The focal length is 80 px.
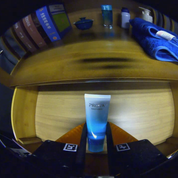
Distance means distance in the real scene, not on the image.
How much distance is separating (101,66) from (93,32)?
17.8 centimetres

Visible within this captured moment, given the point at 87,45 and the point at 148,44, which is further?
the point at 87,45

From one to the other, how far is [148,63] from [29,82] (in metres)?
0.25

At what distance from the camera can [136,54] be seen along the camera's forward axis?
0.398ft

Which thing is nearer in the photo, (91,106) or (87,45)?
(91,106)

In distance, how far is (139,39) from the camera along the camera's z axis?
5.17 inches

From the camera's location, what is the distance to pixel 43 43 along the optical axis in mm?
213

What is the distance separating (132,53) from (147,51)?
41mm

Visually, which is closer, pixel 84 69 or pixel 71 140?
pixel 71 140

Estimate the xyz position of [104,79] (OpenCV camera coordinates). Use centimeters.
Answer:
(2.1, -1.5, 11.3)

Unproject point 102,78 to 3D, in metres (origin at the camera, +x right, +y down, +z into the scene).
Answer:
(0.019, -0.016, 0.113)

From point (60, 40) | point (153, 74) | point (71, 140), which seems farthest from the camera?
point (60, 40)

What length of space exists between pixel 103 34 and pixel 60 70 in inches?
6.69

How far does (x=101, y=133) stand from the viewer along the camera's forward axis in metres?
0.11

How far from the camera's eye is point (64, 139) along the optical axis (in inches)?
3.05

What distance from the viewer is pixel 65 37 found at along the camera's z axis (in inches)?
8.22

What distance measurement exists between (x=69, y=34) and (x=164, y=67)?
30.2 cm

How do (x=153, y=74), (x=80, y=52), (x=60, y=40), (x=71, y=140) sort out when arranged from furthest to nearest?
(x=60, y=40) → (x=80, y=52) → (x=153, y=74) → (x=71, y=140)

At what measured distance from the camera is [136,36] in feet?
0.47

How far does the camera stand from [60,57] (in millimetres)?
156

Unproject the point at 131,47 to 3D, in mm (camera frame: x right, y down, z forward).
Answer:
(86, -103, 133)

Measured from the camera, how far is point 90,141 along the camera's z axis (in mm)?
107

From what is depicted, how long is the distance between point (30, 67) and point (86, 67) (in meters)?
0.16
